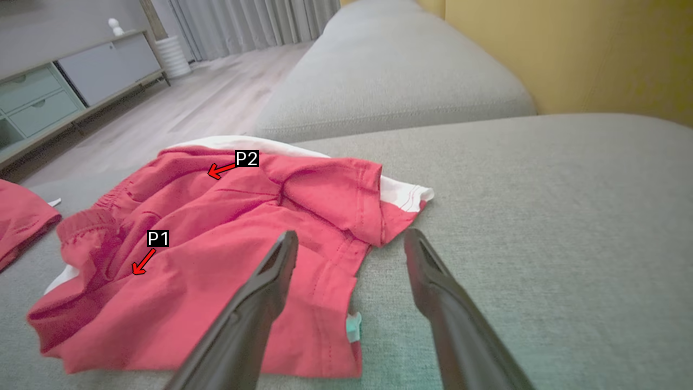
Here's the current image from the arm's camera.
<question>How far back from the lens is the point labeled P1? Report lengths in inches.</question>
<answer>The z-distance from the camera to the point labeled P1 is 7.0 in.</answer>
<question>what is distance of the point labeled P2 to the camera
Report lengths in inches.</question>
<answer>The point labeled P2 sits 9.7 in from the camera.</answer>
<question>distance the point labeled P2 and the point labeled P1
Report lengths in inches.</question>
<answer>The segment joining the point labeled P2 and the point labeled P1 has a length of 4.1 in.</answer>
